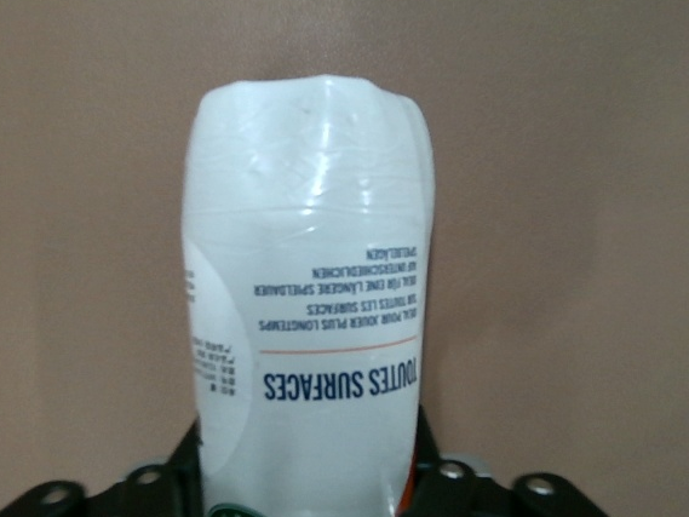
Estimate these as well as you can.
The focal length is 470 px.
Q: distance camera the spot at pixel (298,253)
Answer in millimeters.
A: About 113mm.
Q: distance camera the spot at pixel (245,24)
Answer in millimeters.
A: About 178mm.
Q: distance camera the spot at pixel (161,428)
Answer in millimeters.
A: About 202mm.
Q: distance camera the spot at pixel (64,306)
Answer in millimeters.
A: About 196mm.
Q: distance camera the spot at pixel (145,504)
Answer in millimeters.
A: About 100mm.
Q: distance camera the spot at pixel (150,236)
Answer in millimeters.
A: About 190mm.
